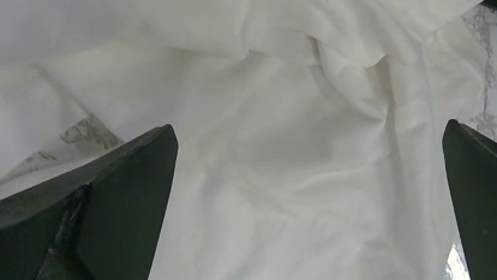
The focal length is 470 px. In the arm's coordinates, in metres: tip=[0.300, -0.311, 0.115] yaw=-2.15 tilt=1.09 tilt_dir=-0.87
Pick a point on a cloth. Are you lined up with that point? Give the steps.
Cloth: at (275, 27)
Where the gripper would land if lowered vertically: (216, 139)
Gap right in the picture: about 0.030 m
Gap up in the picture: about 0.060 m
Picture right, in the arm's axes = (cos(yaw), sin(yaw)) = (cos(-2.15), sin(-2.15)) = (-0.547, -0.837)
Picture up, in the arm's axes = (-sin(yaw), cos(yaw)) = (0.837, -0.547)
Move = gap right * picture right + gap up * picture up = 0.030 * (-0.547, -0.837) + 0.060 * (0.837, -0.547) = (0.034, -0.058) m
Target = tip + move = (0.300, -0.311) + (0.034, -0.058) = (0.334, -0.369) m
Distance to move = sqrt(0.034^2 + (-0.058)^2) = 0.067 m
Lined up (within 0.02 m)? 0.067 >= 0.02, so no
